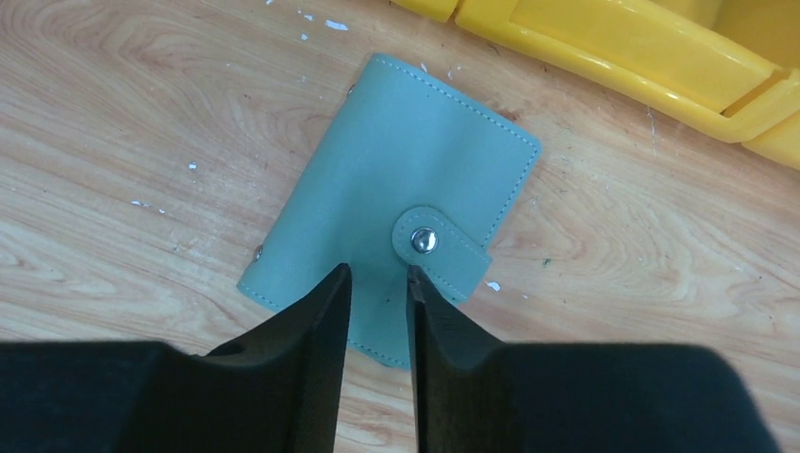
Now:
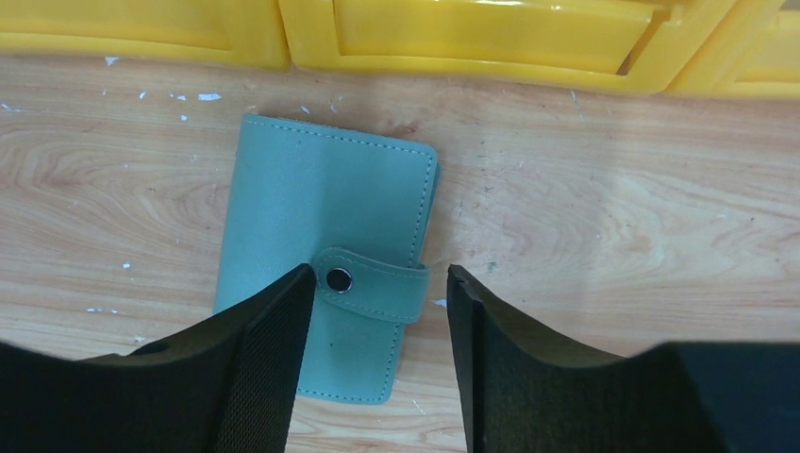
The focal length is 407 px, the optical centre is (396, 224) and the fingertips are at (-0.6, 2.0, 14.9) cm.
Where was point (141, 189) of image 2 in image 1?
[236, 93]
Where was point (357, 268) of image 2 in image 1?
[445, 234]
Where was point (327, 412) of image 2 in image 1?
[354, 371]
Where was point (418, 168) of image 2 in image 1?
[522, 156]
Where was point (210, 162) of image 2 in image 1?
[317, 88]
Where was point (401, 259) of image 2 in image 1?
[479, 236]
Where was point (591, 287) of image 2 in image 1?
[622, 303]
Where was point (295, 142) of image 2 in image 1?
[424, 94]
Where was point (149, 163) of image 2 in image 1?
[253, 70]
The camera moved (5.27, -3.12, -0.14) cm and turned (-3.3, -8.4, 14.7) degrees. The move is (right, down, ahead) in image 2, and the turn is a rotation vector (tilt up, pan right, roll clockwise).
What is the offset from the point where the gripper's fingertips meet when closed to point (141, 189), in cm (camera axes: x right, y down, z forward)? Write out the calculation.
In image 1: (236, 93)
Lens distortion: small
Corrected for the turn = (236, 93) rotated by (3.3, 8.4, -14.7) degrees = (270, 111)
Disparity in x = 270 − 141 = 129 px
Pixels from centre = 270 − 396 = -126 px
Depth = (focal length × move right − pixels from centre × move ahead) / disparity = (407 × 5.27 − (-126) × (-0.14)) / 129 = (2144.89 − 17.64) / 129 = 2127.25 / 129 = 16.5 cm
Right of the camera = (x − centre x) × depth / focal length = (141 − 396) × 16.5 / 407 = -10.3 cm
Down from the camera = (y − centre y) × depth / focal length = (189 − 224) × 16.5 / 407 = -1.4 cm
From the fingertips = (right, down, depth) − fingertips = (-10.3, -1.4, 16.5) − (-0.6, 2.0, 14.9) = (-9.7, -3.4, 1.6) cm
Between the fingers? no
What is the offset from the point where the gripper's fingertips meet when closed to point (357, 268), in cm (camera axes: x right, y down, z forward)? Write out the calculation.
In image 1: (445, 234)
Lens distortion: small
Corrected for the turn = (445, 234) rotated by (3.3, 8.4, -14.7) degrees = (504, 190)
Disparity in x = 504 − 357 = 147 px
Pixels from centre = 504 − 396 = 108 px
Depth = (focal length × move right − pixels from centre × move ahead) / disparity = (407 × 5.27 − 108 × (-0.14)) / 147 = (2144.89 − (-15.12)) / 147 = 2160.01 / 147 = 14.7 cm
Right of the camera = (x − centre x) × depth / focal length = (357 − 396) × 14.7 / 407 = -1.4 cm
Down from the camera = (y − centre y) × depth / focal length = (268 − 224) × 14.7 / 407 = 1.6 cm
From the fingertips = (right, down, depth) − fingertips = (-1.4, 1.6, 14.7) − (-0.6, 2.0, 14.9) = (-0.8, -0.4, -0.2) cm
Between the fingers? yes
